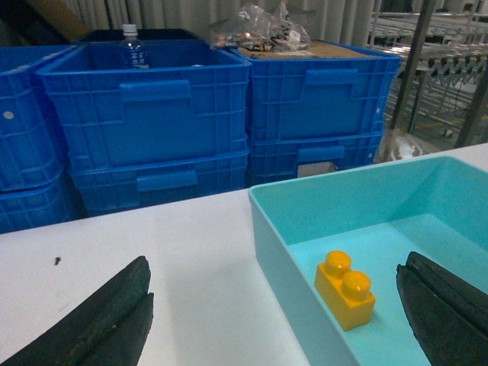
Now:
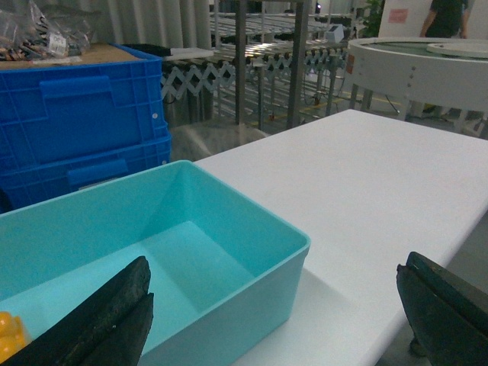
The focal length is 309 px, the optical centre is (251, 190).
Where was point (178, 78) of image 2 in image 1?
hidden
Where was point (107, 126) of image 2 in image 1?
[339, 114]
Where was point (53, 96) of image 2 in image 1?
[313, 83]
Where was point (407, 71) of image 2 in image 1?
out of view
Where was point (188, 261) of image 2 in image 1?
[441, 251]
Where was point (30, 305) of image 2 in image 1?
[314, 255]
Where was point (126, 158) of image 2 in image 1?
[343, 146]
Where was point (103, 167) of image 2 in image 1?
[325, 150]
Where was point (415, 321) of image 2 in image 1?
on the gripper
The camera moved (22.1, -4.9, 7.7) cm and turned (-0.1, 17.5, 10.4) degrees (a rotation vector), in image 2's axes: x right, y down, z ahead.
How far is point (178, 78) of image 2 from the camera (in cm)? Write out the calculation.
Same point in image 1: hidden, so can't triangulate
Estimated depth ≈ 147.0 cm
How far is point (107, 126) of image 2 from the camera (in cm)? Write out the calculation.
Same point in image 1: (339, 114)
Lens distortion: small
Corrected for the turn = (339, 114) rotated by (0.1, -17.5, -10.4) degrees = (228, 110)
Disparity in x = 228 - 107 = 121 px
Pixels from centre = 228 - 251 = -23 px
Depth = (focal length * move right - pixels from centre * move ahead) / disparity = (309 * 22.1 - (-23) * 7.7) / 121 = (6828.9 - (-177.1)) / 121 = 7006 / 121 = 57.9 cm
